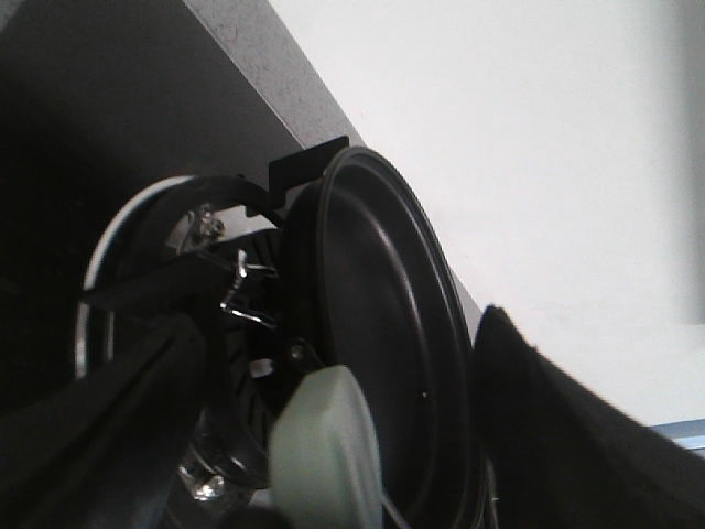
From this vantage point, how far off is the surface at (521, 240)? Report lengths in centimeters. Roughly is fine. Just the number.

61

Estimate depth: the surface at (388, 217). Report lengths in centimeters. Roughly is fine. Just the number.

28

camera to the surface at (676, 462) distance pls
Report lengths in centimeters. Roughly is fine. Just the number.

7

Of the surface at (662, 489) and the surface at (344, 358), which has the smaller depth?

surface at (662, 489)

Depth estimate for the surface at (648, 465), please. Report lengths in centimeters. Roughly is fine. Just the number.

7

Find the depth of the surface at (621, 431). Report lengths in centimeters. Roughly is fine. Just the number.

8

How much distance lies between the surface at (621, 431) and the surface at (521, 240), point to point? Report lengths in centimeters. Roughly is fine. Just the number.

56

